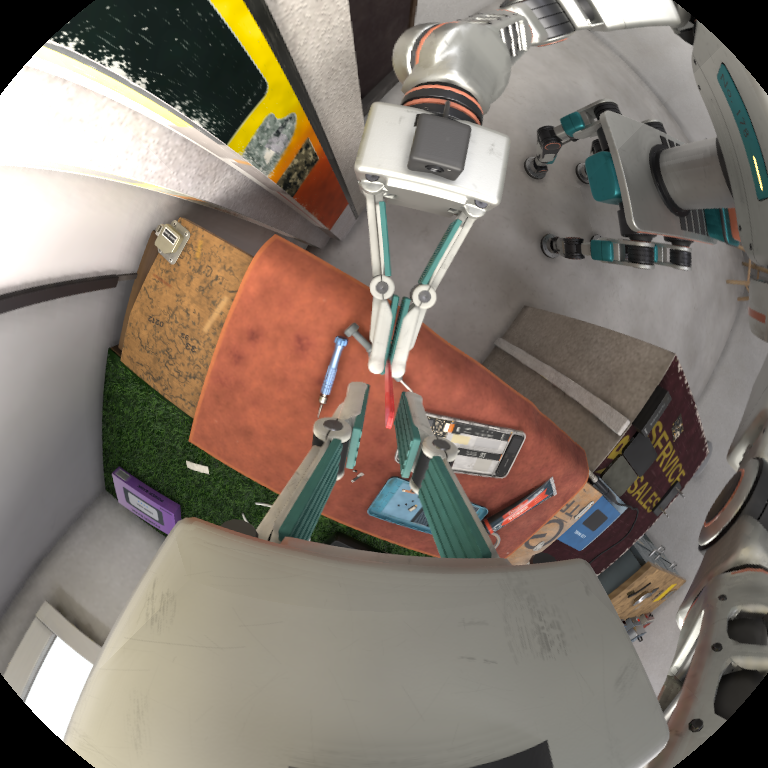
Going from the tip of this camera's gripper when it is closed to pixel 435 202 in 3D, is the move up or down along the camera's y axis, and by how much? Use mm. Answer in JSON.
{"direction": "up", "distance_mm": 144}

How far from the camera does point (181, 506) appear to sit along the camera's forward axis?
1.254 ft

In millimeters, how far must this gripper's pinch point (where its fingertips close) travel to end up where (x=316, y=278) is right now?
171

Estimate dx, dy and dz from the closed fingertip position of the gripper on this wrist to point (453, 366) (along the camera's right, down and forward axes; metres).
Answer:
(0.076, -0.038, 0.135)

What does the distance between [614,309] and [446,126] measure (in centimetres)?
134.1

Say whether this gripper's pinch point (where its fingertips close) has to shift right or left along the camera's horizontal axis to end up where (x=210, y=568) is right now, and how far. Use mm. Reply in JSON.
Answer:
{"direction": "left", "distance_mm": 28}

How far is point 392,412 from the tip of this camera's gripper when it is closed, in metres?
0.04

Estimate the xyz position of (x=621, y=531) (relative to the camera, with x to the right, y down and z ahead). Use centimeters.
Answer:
(62.2, 38.6, 50.7)

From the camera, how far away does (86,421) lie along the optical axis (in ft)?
0.94

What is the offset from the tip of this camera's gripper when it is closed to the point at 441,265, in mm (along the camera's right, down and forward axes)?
(41, -102, 16)

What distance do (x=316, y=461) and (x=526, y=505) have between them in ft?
1.23

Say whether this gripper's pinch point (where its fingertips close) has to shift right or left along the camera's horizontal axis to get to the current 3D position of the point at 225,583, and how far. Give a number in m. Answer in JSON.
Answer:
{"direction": "left", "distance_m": 0.025}

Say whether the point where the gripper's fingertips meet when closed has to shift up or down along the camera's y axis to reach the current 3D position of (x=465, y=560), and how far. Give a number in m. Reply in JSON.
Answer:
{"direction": "down", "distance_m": 0.021}

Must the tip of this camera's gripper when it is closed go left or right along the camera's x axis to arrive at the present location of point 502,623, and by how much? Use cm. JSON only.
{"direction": "right", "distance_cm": 2.2}

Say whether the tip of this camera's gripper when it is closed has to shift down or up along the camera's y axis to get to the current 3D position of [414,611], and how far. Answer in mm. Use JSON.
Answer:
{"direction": "down", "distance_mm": 19}

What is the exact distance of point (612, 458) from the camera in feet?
1.36

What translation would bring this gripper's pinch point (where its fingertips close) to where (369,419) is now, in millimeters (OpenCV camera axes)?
(-15, 20, 145)

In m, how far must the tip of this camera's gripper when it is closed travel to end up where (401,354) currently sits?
0.05

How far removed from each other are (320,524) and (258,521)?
10.4 centimetres

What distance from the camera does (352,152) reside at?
43.7cm
